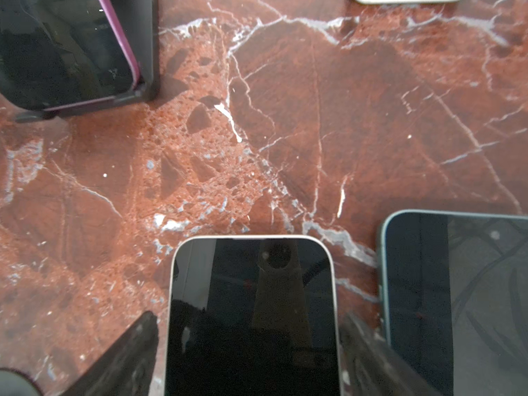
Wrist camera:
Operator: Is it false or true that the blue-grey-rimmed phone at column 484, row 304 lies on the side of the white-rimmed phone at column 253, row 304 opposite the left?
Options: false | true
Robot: true
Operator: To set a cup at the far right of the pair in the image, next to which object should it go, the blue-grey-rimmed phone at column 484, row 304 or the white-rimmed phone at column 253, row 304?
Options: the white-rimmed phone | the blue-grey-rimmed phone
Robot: the blue-grey-rimmed phone
